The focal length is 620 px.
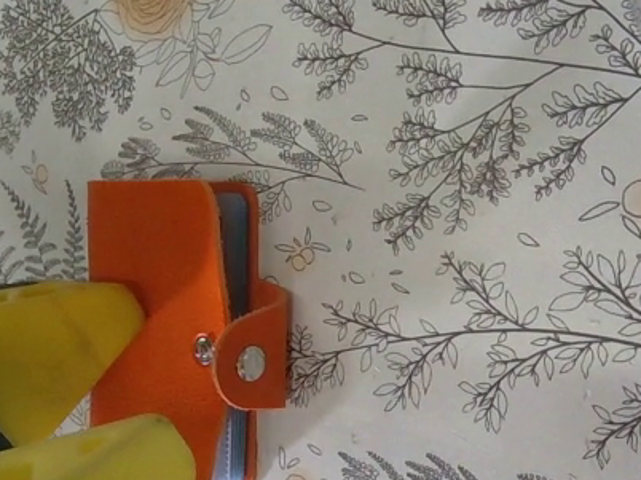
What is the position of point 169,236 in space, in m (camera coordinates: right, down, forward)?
(-0.046, -0.001, 0.193)

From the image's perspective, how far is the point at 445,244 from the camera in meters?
0.164

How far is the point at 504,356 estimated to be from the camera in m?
0.155

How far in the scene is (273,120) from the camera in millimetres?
194

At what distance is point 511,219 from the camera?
6.07 inches

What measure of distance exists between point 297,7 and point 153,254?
0.086 meters

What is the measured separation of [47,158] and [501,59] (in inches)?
7.20

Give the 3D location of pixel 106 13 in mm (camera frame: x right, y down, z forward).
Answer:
(-76, -81, 233)

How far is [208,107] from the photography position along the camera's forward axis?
0.683 ft

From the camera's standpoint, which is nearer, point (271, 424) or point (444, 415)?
point (444, 415)

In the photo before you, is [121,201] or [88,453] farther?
[121,201]

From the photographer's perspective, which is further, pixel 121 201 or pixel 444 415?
pixel 121 201

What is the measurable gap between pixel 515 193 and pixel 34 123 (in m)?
0.196

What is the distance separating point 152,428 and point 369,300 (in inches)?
3.24

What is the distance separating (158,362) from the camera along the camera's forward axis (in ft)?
0.660

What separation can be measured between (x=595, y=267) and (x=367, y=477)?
89mm

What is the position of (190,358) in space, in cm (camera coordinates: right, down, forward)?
(-4.0, 3.7, 19.3)

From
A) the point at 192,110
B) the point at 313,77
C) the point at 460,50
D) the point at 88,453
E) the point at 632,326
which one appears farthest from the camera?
the point at 192,110

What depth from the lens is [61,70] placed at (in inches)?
9.76

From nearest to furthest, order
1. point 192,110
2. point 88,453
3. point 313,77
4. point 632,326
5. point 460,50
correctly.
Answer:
point 88,453 → point 632,326 → point 460,50 → point 313,77 → point 192,110

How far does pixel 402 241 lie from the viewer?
171mm

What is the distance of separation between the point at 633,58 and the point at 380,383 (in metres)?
0.105

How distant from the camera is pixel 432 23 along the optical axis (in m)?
0.165
